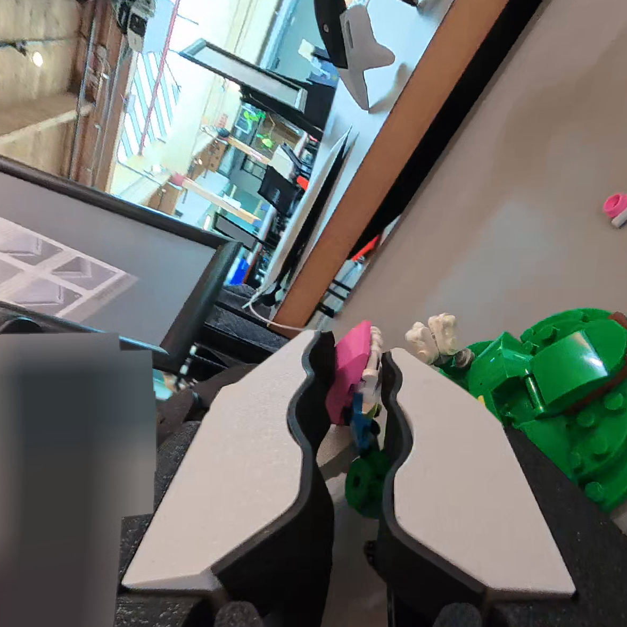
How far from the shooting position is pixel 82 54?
5666mm

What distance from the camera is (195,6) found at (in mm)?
5629

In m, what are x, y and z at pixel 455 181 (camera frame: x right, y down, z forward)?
(0.098, -0.083, 0.297)

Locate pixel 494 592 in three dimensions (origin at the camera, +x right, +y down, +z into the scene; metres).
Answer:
(0.026, 0.041, 0.054)

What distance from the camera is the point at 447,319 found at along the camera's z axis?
150 mm

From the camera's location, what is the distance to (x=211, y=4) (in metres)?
5.641

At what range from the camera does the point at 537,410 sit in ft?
0.343

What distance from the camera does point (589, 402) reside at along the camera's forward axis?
0.100 m

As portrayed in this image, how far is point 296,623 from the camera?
174 mm

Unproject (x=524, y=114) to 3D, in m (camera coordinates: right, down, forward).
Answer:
(0.118, -0.105, 0.246)

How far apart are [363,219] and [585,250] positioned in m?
0.252

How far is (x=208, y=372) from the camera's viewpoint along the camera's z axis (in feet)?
1.563

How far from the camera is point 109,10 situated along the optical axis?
541.0 cm
